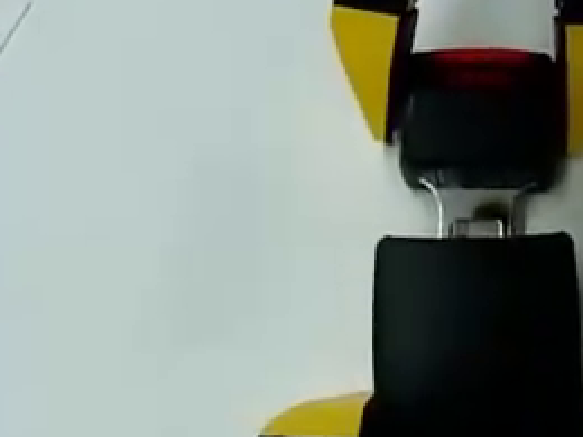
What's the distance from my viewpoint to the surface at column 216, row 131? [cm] About 19.5 centimetres from the camera.
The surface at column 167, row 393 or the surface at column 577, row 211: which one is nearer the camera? That would be the surface at column 577, row 211.
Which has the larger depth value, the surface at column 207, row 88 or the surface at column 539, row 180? I think the surface at column 207, row 88.
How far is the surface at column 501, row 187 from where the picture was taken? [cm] The surface at column 501, row 187 sits about 13.5 centimetres away.
